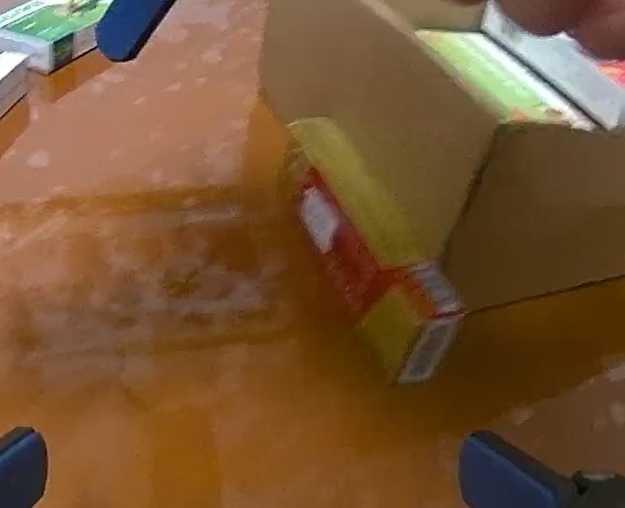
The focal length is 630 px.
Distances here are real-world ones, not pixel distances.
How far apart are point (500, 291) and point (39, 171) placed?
24.9cm

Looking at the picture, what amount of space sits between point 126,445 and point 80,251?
110mm

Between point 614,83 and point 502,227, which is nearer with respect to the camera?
point 502,227

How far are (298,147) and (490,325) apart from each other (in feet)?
0.431

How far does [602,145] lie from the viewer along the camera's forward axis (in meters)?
0.239

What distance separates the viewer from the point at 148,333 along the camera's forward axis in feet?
0.858

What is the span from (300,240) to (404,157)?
0.070 metres

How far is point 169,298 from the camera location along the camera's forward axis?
27.8 centimetres

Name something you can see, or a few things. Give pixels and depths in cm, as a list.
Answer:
- yellow-red carton (372, 255): 27.5 cm
- cardboard box (559, 186): 25.2 cm

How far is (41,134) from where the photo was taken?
13.91 inches

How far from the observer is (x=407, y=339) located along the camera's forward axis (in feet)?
0.838

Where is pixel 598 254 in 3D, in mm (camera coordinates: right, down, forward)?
(147, -1, 308)

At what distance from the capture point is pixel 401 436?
24.5 centimetres

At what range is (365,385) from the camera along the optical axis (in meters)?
0.260

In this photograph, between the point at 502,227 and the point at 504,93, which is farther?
the point at 504,93

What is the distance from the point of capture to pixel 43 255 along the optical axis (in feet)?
0.937

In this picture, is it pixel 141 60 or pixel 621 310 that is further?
pixel 141 60

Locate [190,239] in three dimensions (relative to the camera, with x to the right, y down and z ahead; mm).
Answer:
(-59, -7, 309)
